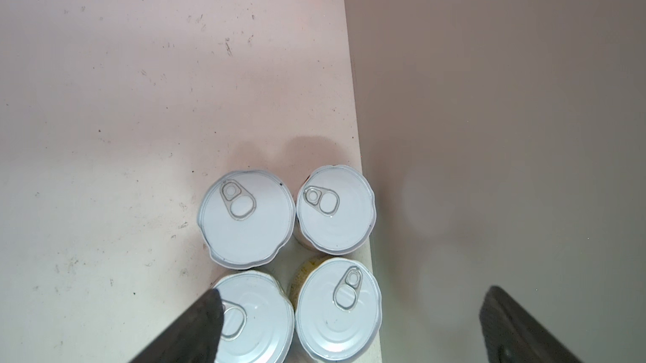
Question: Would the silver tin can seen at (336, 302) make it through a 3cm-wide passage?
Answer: no

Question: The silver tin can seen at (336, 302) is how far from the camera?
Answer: 23.5cm

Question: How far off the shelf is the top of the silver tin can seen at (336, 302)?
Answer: 6.1cm

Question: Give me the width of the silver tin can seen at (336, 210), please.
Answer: 7.3cm

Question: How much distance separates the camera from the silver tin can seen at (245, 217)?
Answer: 22.8cm

